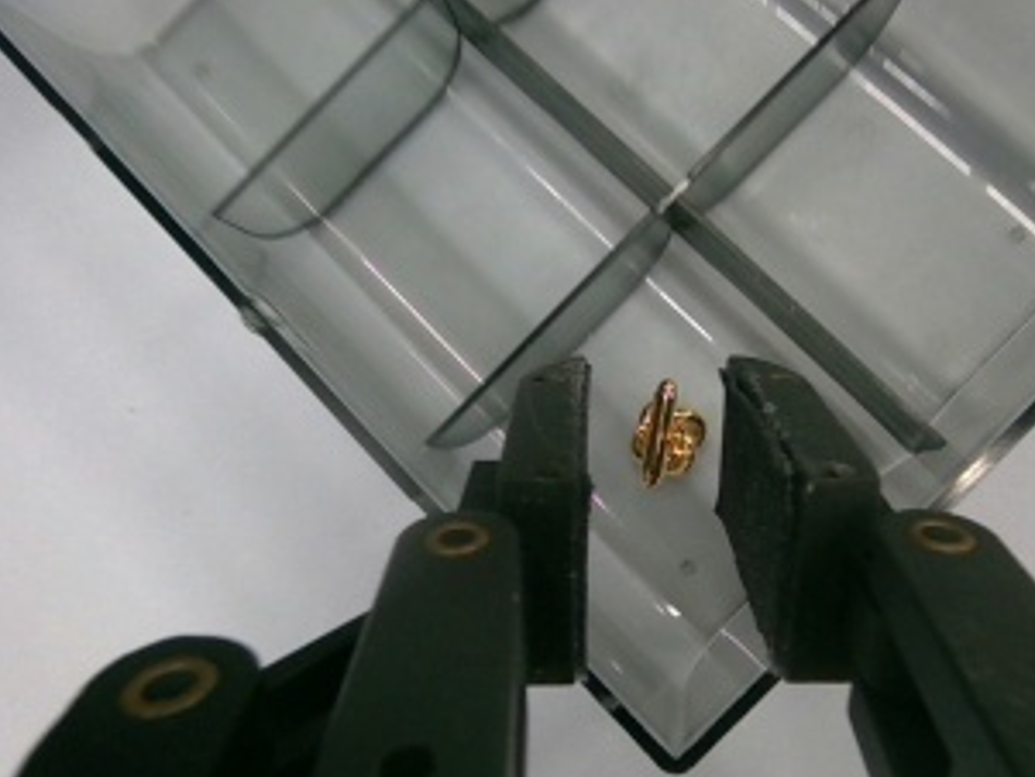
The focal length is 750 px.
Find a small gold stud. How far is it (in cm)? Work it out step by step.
Location: (668, 441)
Opposite edges: (644, 484), (680, 410)
Size in pixels = √((680 − 644)² + (484 − 410)²) = 82 px
True size ≈ 1.5 cm
Depth = focal length × true size / size in pixels = 750 × 1.5 / 82 = 13.7 cm
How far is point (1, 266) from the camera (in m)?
0.169
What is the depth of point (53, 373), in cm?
16.6
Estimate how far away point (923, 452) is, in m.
0.135
